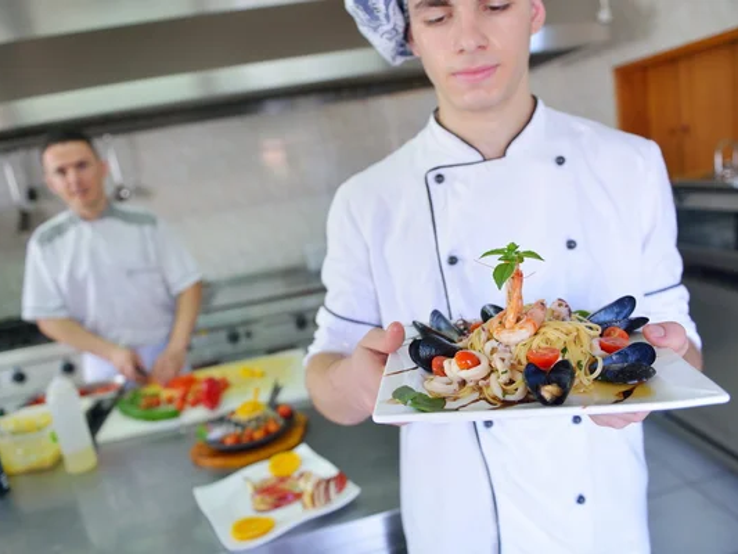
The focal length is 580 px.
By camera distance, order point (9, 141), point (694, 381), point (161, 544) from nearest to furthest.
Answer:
1. point (694, 381)
2. point (161, 544)
3. point (9, 141)

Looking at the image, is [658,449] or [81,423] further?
[658,449]

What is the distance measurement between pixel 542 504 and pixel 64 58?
6.83ft

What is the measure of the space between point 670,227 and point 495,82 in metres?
0.37

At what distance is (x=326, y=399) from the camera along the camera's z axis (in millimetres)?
959

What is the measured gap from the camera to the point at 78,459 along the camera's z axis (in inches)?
51.3

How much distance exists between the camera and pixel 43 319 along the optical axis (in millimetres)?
2188

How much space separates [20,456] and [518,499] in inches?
43.2

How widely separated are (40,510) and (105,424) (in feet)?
1.21

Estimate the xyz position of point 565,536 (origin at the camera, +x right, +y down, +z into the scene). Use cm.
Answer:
(32, 42, 93)

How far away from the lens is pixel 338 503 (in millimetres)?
1036

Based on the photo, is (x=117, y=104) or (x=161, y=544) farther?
(x=117, y=104)

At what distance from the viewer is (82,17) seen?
1.96 metres

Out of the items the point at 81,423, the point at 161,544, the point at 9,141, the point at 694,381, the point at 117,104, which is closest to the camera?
the point at 694,381

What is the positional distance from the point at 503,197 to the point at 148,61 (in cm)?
161

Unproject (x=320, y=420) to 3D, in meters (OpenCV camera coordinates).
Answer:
(-0.12, 0.35, 1.40)

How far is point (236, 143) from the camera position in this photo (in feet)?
10.7

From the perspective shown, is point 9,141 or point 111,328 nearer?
point 111,328

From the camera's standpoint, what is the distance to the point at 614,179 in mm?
956

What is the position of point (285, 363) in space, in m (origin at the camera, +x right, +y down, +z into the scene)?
(-0.26, 0.27, 1.80)

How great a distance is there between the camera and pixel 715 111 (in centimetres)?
255

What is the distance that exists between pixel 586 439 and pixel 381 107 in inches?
103

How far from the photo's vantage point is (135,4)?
1.97 m
